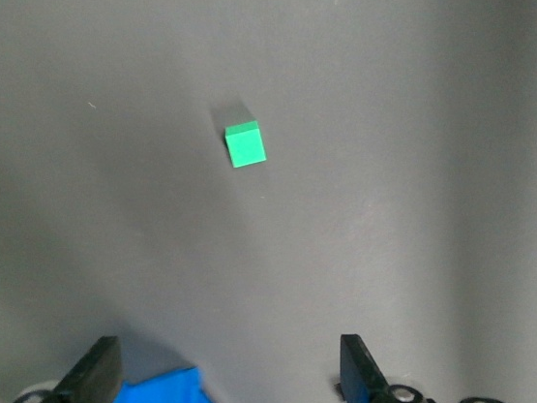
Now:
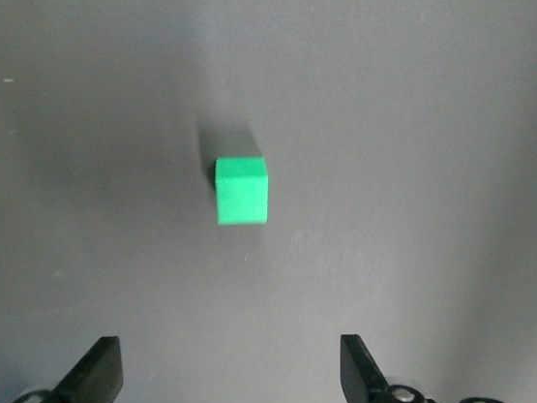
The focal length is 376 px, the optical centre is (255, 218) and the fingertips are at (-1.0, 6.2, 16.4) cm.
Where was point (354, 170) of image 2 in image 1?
[322, 116]
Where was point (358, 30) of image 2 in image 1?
[297, 20]
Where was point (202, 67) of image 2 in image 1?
[202, 68]
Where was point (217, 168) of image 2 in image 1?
[226, 131]
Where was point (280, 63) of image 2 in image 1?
[252, 54]
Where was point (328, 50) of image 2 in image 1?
[281, 38]
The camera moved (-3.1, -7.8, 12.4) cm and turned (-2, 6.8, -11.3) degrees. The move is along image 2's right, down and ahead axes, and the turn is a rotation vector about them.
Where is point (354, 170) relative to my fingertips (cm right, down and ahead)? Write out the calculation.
Match in image 1: (322, 116)
Lens distortion: small
Without the rotation = (322, 116) rotated by (2, -6.8, 11.3) degrees = (297, 114)
Shift in x = 297 - 354 = -57 px
Pixels from centre = 297 - 255 = 42 px
Depth = (focal length * move right - pixels from centre * move ahead) / shift = (376 * (-3.1) - 42 * 12.4) / (-57) = (-1165.6 - 520.8) / (-57) = -1686.4 / (-57) = 29.6 cm
Right of the camera = (x - centre x) * depth / focal length = (354 - 255) * 29.6 / 376 = 7.8 cm
Down from the camera = (y - centre y) * depth / focal length = (170 - 218) * 29.6 / 376 = -3.8 cm
Offset = (right, down, depth) - fingertips = (7.8, -3.8, 29.6) - (-1.0, 6.2, 16.4) = (8.8, -10.0, 13.2) cm
Would closing now pinch that exact spot? no
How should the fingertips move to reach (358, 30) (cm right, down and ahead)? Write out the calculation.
Match in image 1: (297, 20)
Lens distortion: small
Without the rotation = (297, 20) rotated by (2, -6.8, 11.3) degrees = (292, 13)
Shift in x = 292 - 358 = -66 px
Pixels from centre = 292 - 255 = 37 px
Depth = (focal length * move right - pixels from centre * move ahead) / shift = (376 * (-3.1) - 37 * 12.4) / (-66) = (-1165.6 - 458.8) / (-66) = -1624.4 / (-66) = 24.6 cm
Right of the camera = (x - centre x) * depth / focal length = (358 - 255) * 24.6 / 376 = 6.7 cm
Down from the camera = (y - centre y) * depth / focal length = (30 - 218) * 24.6 / 376 = -12.3 cm
Offset = (right, down, depth) - fingertips = (6.7, -12.3, 24.6) - (-1.0, 6.2, 16.4) = (7.7, -18.5, 8.2) cm
Would closing now pinch that exact spot? no
